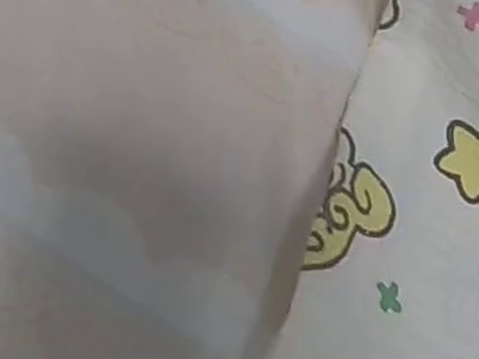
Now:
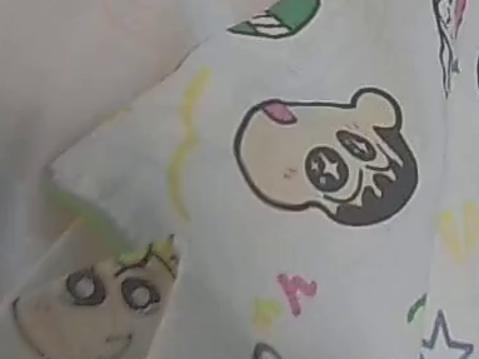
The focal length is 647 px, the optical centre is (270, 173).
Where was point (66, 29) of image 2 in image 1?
out of view
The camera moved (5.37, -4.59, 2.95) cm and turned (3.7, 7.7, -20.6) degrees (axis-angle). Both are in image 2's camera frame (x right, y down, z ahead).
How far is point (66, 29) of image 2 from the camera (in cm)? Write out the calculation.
In image 1: out of view, so can't triangulate
Estimated depth: about 15.4 cm
